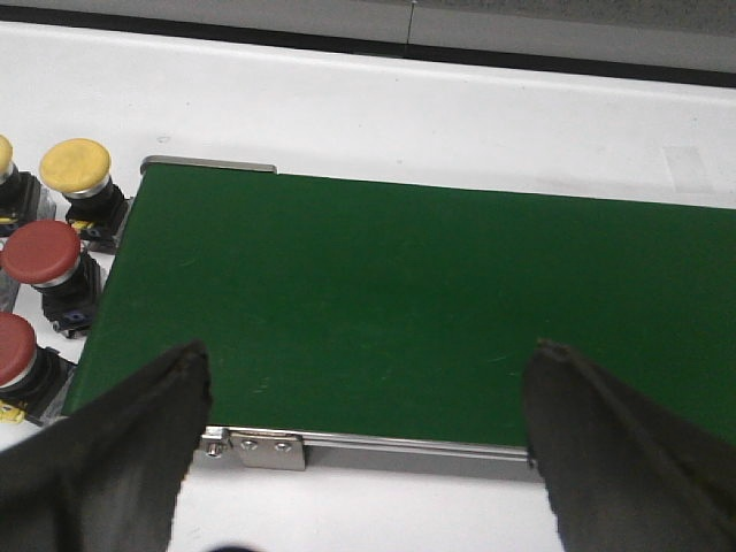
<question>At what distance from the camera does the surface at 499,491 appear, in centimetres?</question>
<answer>31.4 cm.</answer>
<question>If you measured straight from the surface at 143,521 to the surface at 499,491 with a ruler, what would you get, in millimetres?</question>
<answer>268 mm.</answer>
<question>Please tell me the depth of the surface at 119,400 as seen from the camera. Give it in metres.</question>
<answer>0.082 m.</answer>
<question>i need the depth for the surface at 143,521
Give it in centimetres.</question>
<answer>8.6 cm.</answer>
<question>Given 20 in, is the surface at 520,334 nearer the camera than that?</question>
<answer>Yes.</answer>
